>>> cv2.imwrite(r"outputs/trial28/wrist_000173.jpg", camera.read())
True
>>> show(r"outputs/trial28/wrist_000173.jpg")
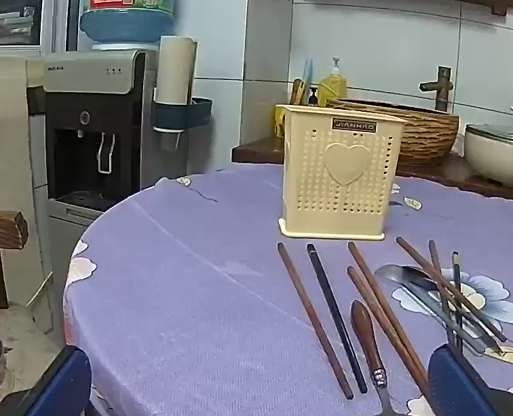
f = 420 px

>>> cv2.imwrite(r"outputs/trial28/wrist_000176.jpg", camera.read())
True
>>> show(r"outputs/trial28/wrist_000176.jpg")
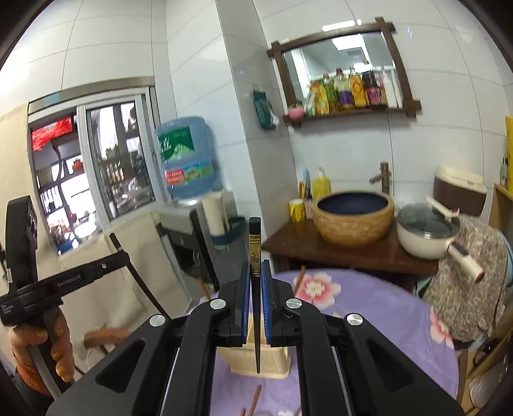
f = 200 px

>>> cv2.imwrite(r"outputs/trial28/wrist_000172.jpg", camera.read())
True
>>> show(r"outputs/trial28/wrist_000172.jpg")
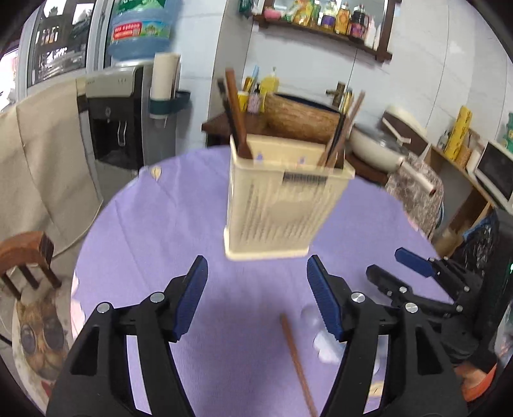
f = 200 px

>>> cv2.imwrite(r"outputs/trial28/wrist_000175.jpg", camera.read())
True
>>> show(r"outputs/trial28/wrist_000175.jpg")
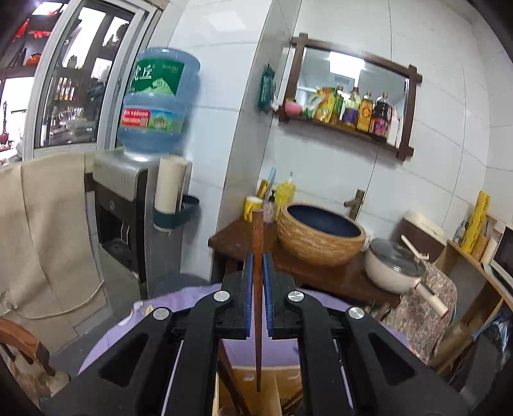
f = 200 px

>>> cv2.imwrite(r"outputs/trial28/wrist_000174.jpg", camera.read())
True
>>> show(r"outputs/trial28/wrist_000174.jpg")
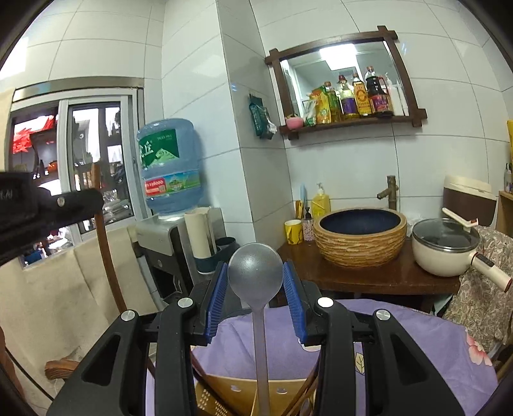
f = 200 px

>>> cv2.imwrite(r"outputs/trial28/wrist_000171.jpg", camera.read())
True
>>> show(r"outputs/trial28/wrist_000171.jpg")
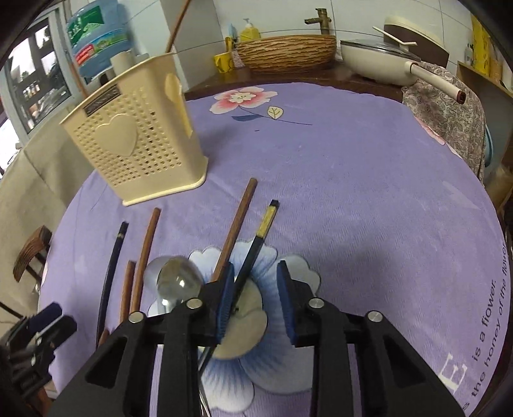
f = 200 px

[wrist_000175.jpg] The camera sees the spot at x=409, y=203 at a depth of 85.3 centimeters.
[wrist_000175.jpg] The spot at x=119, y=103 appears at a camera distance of 61.8 centimeters.
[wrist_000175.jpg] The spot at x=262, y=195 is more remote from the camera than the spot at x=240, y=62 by 44.4 centimeters.
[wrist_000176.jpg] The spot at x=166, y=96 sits 96.0 centimeters from the camera.
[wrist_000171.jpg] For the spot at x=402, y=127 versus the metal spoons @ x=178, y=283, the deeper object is the spot at x=402, y=127.
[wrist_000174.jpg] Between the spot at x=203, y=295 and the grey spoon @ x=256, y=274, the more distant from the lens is the grey spoon @ x=256, y=274.
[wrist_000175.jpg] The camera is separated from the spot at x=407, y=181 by 83.5 centimeters.
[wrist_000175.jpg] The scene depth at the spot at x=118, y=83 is 56.5 centimeters.
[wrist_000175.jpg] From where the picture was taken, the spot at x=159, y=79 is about 47.6 centimeters away.
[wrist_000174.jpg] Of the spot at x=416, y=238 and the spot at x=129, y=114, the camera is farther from the spot at x=129, y=114.
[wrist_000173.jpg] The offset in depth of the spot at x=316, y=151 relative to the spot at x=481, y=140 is -43.1 centimeters.
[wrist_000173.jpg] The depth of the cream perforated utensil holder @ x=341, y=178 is 48.8 centimeters.
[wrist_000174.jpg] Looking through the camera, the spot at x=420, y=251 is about 45.4 centimeters away.
